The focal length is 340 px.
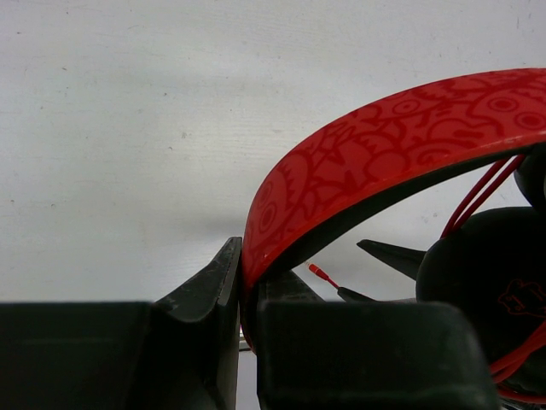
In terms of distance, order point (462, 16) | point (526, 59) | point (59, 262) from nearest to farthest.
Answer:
point (59, 262)
point (462, 16)
point (526, 59)

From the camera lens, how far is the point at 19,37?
30.9cm

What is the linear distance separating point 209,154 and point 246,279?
279 mm

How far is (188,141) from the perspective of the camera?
1.158 feet

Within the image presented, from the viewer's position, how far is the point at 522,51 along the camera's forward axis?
46.5 centimetres

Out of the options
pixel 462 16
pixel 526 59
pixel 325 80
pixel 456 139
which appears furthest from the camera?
pixel 526 59

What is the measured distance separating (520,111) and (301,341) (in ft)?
0.237

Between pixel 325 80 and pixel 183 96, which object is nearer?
pixel 183 96

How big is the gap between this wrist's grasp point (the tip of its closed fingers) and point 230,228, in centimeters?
22.2

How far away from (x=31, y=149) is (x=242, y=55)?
231mm

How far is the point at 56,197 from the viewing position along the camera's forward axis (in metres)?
0.323

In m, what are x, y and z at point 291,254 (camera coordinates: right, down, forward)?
(0.007, 0.013, 0.097)

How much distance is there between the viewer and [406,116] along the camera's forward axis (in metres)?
0.082

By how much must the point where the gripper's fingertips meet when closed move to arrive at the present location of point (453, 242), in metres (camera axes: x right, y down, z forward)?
(0.100, 0.000, 0.019)

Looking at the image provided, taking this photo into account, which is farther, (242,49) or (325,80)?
(325,80)

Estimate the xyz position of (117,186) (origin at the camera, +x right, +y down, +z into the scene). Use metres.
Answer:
(-0.151, -0.022, 0.337)

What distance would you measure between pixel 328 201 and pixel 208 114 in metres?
0.303

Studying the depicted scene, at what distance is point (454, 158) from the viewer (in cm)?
7.0

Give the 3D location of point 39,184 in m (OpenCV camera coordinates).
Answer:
(-0.218, -0.023, 0.318)

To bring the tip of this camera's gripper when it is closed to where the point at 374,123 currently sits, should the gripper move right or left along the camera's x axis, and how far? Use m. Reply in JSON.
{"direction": "right", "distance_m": 0.033}

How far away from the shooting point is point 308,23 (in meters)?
0.381

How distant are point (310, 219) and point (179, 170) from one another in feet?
0.956

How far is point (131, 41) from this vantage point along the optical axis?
33.4cm

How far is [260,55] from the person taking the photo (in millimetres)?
369

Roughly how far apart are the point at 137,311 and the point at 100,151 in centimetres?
33.8

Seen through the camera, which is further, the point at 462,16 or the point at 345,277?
the point at 462,16

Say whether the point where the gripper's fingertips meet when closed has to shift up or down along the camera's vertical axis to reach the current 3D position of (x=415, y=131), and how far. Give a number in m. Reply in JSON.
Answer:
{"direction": "up", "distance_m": 0.035}
